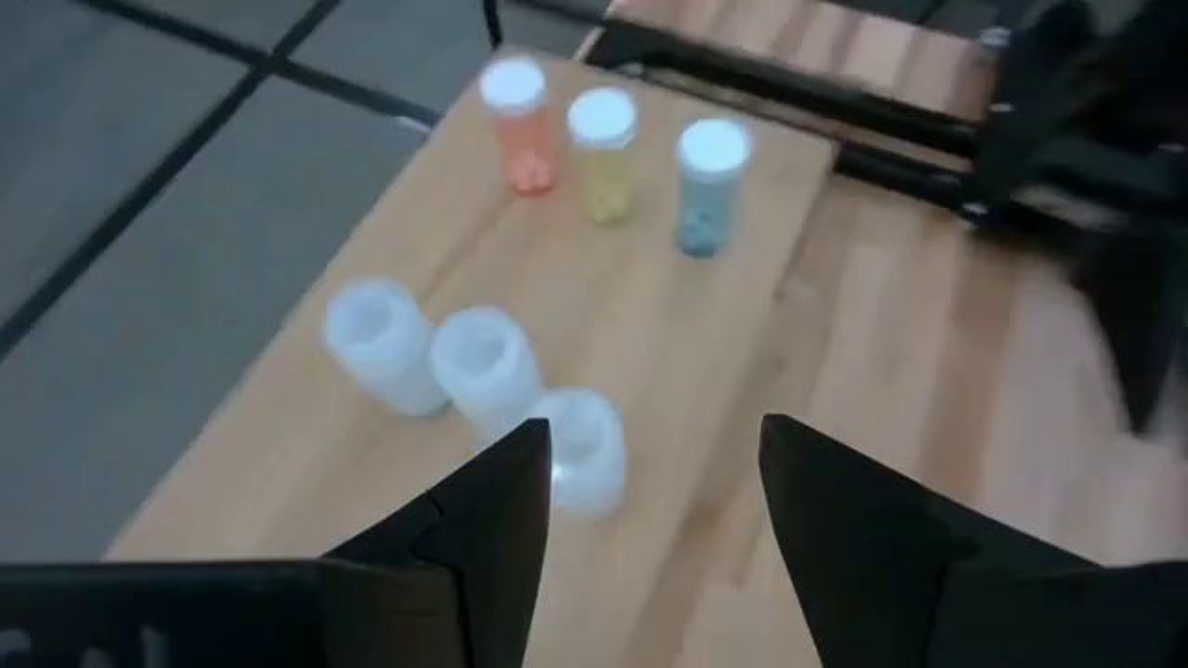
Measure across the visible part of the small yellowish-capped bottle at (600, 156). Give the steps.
Real span ≈ 2.2 cm
Endpoints: (576, 156), (630, 156)
Span in the image = 630 - 576 = 54 px
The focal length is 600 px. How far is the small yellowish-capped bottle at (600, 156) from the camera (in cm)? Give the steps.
Depth = focal length * real span / span in the image = 600 * 2.2 / 54 = 24.4 cm
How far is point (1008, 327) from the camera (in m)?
0.413
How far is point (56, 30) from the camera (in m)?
1.718
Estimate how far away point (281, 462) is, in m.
0.244
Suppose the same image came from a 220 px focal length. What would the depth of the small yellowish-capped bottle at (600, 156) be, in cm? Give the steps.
Depth = focal length * real span / span in the image = 220 * 2.2 / 54 = 9.0 cm
